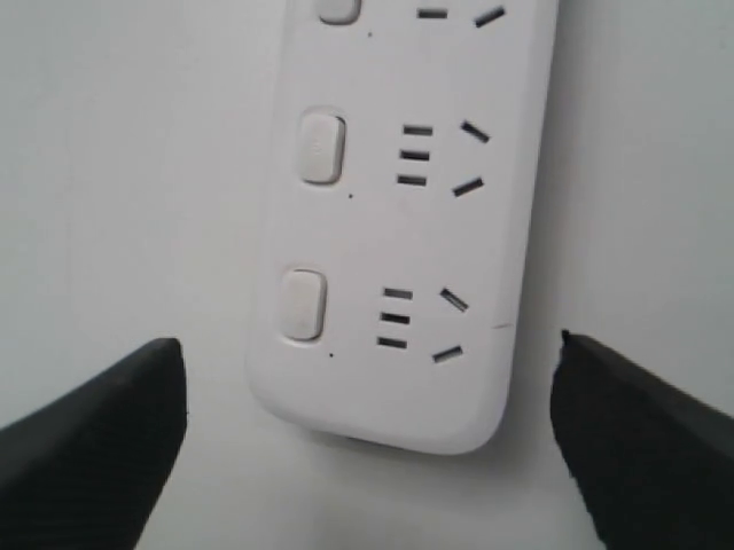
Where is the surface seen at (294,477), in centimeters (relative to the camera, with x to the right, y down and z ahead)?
(-2.2, 7.1, 17.6)

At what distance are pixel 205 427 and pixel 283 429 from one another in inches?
1.08

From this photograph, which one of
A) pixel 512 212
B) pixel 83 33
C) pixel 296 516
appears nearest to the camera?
pixel 512 212

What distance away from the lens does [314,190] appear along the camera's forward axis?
0.14 metres

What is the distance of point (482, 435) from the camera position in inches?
5.22

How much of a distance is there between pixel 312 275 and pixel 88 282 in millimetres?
98

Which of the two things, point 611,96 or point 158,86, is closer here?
point 611,96

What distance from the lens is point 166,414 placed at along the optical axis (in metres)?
0.10

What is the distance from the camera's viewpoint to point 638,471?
8.5cm

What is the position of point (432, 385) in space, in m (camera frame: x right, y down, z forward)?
(0.016, 0.032, 0.134)

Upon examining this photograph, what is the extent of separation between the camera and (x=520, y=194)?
133 millimetres

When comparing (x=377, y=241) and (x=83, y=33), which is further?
(x=83, y=33)

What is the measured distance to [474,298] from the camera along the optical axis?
133 millimetres

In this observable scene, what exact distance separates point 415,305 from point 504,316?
2.1 cm

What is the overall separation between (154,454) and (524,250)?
0.09 meters

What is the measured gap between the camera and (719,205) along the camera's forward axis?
0.15m

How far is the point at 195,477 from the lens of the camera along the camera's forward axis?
0.608 feet

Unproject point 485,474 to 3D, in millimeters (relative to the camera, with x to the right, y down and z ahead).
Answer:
(34, 64, 162)

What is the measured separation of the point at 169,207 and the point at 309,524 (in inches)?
4.37

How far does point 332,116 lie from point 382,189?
0.02m

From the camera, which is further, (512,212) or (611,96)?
(611,96)

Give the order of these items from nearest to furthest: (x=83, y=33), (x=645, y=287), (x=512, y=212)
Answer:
(x=512, y=212) < (x=645, y=287) < (x=83, y=33)

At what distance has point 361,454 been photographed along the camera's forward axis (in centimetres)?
17.1
